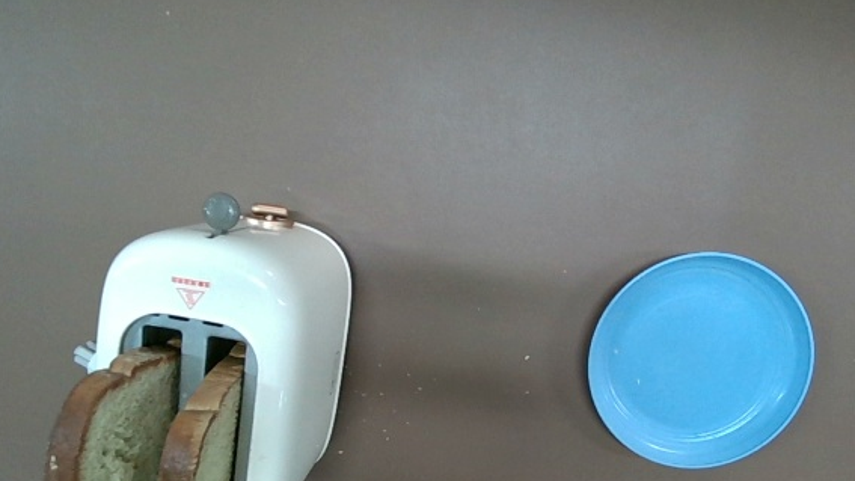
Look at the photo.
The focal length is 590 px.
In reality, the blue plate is 19.7 cm wide.
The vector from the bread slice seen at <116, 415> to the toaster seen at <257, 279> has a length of 10.9 cm.
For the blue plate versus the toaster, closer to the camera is the toaster.
